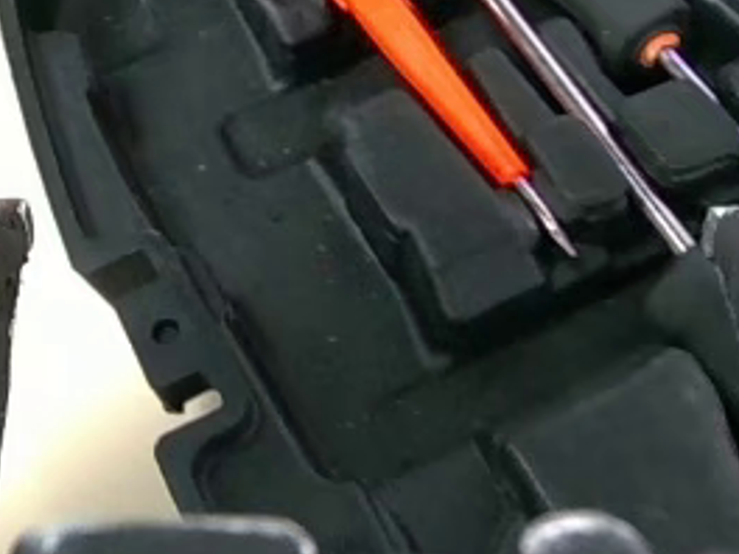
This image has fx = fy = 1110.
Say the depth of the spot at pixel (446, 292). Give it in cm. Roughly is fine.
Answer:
20 cm
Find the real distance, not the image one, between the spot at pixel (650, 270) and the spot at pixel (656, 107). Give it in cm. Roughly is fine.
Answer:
3 cm
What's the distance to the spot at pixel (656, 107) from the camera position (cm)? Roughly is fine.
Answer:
21 cm
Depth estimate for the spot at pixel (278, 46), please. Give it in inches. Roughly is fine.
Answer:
9 in
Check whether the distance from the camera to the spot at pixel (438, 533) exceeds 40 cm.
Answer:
nope
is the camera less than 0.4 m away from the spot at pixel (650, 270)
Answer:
yep
